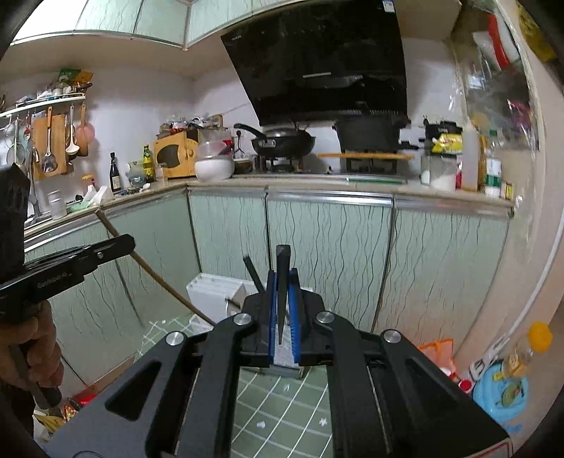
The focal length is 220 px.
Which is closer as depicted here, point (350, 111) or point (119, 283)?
point (119, 283)

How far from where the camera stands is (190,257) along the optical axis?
1.056 m

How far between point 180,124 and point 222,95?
1.563 ft

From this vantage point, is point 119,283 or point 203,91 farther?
point 203,91

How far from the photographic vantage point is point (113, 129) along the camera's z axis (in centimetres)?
96.9

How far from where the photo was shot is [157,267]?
0.870 meters

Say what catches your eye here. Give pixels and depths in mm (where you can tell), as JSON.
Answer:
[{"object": "white utensil holder", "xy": [212, 292], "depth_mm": 373}, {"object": "blue container", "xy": [501, 391]}, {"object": "brown chopstick", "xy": [159, 278]}, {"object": "black chopstick", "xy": [283, 261], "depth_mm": 107}]

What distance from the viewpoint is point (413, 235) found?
56.6 centimetres

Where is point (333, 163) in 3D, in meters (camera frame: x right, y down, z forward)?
(0.311, -0.354, 1.196)

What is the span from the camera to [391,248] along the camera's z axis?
612 millimetres

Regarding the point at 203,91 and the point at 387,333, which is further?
the point at 203,91

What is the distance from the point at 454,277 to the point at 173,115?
1.774 metres

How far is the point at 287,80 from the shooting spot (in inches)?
38.11

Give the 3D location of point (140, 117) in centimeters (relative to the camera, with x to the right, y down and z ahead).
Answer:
(-95.9, -73.9, 112.4)

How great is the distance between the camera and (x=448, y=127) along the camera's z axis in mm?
624

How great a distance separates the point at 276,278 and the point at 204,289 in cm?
31.6

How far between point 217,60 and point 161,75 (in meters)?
0.444

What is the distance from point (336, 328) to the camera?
0.072 meters
